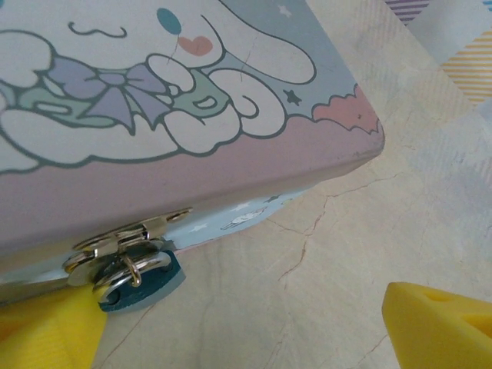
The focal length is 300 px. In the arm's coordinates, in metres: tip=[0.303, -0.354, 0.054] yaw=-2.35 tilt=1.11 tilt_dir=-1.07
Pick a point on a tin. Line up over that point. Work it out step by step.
Tin: at (231, 115)
Spot straight below the gripper: (200, 317)
Gap right in the image ≈ -0.025 m (as if seen from straight overhead; perspective puts the point's pixel right of the landing spot)
Gap up in the image ≈ 0.031 m
Image right, in the arm's axes = (cos(yaw), sin(yaw)) = (cos(-2.35), sin(-2.35)) = (-0.703, -0.711)
Image up, in the arm's axes = (-sin(yaw), cos(yaw)) = (0.711, -0.703)
Move = gap right × image right + gap up × image up = -0.025 × (-0.703, -0.711) + 0.031 × (0.711, -0.703) = (0.040, -0.004) m
New position = tip + move = (0.303, -0.354) + (0.040, -0.004) = (0.343, -0.358) m
Length of the move = √(0.040² + (-0.004)²) = 0.040 m
Lined up before the move (within 0.02 m)? 0.040 ≥ 0.02, so no
